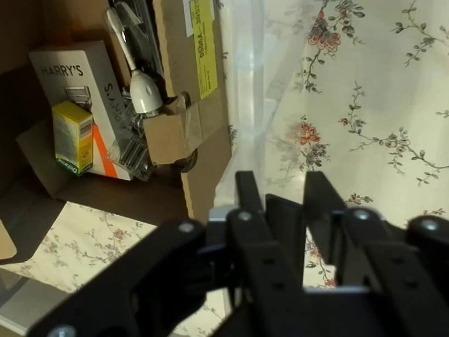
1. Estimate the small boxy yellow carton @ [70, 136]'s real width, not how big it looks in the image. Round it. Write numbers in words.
five centimetres
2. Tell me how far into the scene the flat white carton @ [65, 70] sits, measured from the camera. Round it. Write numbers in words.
fifty-two centimetres
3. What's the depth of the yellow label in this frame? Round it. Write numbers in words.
forty-three centimetres
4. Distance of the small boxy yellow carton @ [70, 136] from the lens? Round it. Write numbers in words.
fifty-four centimetres
